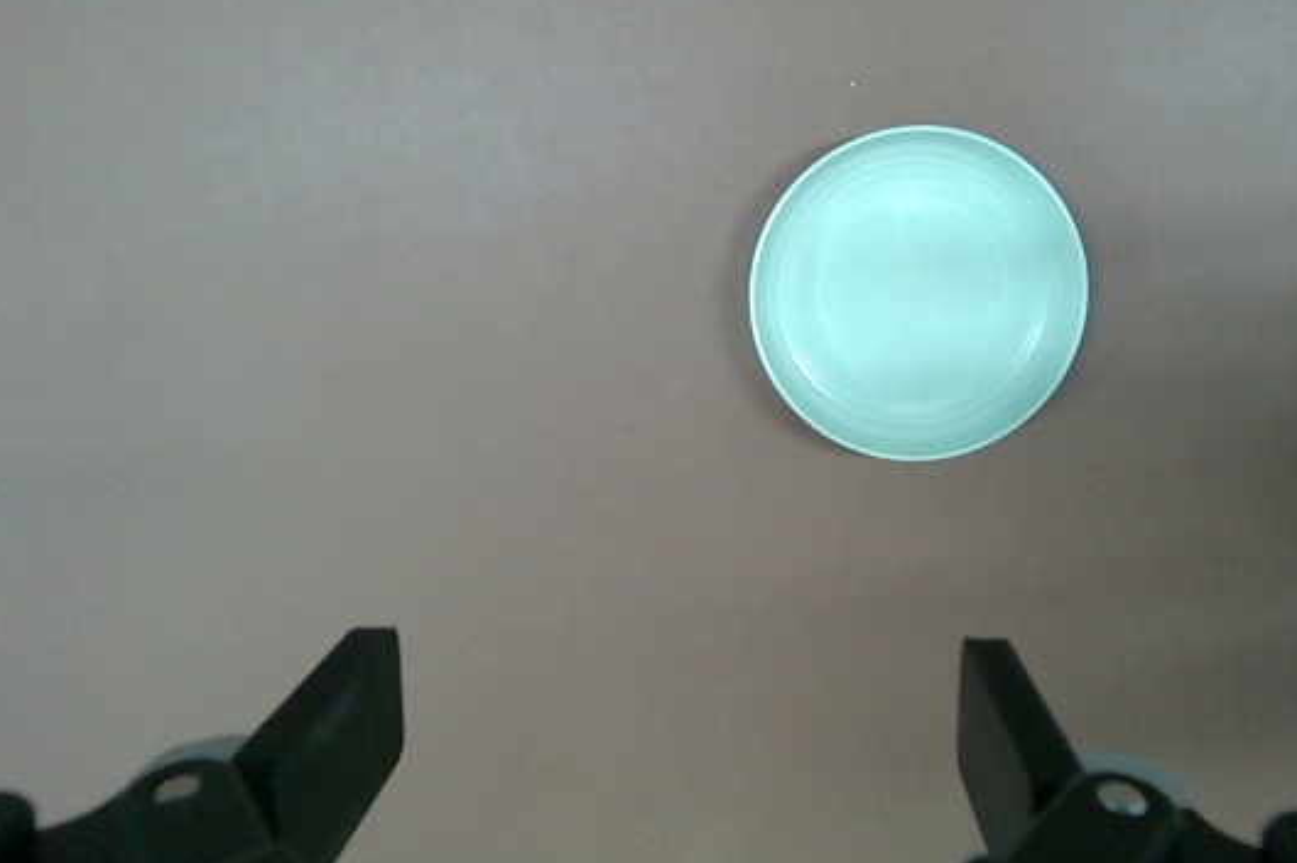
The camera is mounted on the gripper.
how wide the pale green button at pixel (920, 266) is? Round it.

Side to side, the width of the pale green button at pixel (920, 266) is about 0.18 metres.

How far into the scene is the pale green button at pixel (920, 266), counting from the camera? Round it.

From where the picture was taken, the pale green button at pixel (920, 266) is about 0.54 metres away.

